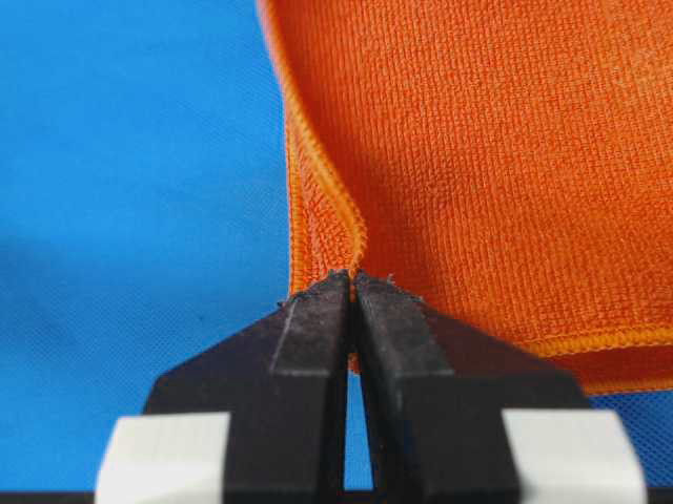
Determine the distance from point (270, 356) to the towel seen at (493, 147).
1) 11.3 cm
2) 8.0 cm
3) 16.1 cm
1) 11.3 cm
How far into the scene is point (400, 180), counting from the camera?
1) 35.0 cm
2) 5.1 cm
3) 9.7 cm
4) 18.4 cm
4) 18.4 cm
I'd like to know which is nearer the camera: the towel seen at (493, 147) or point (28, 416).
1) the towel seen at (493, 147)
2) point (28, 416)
1) the towel seen at (493, 147)
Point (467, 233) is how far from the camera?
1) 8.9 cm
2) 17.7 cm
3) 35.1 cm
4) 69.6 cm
2) 17.7 cm
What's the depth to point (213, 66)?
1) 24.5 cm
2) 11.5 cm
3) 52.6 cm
1) 24.5 cm
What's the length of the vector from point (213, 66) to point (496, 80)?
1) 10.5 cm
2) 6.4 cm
1) 10.5 cm
